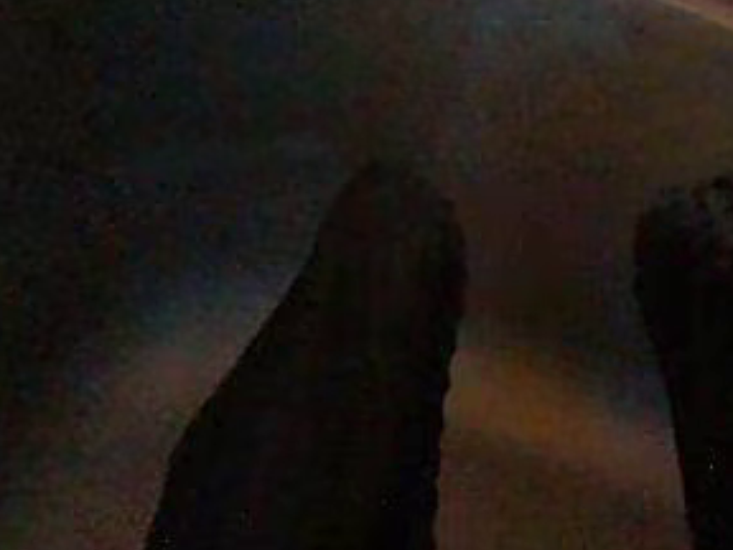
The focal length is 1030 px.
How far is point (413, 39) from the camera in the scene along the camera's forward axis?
0.311m

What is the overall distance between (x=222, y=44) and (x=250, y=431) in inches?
8.98

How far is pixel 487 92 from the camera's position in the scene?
1.055 ft

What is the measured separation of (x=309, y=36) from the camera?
30.0cm

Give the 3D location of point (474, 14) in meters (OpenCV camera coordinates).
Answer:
(0.033, -0.080, 0.308)

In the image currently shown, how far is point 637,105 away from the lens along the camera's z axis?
12.54 inches

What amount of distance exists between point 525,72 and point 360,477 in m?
0.267

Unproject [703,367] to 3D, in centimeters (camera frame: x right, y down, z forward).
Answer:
(2.8, 0.8, 8.5)

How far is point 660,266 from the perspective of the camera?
9.8cm

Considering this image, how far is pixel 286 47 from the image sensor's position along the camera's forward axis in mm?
298

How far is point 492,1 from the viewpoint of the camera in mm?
305

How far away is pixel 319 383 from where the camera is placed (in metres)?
0.070

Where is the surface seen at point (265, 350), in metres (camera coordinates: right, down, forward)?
(-0.007, 0.005, 0.076)

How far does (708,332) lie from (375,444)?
3.3cm

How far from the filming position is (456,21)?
30.9cm

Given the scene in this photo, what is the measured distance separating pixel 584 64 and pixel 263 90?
0.329 feet
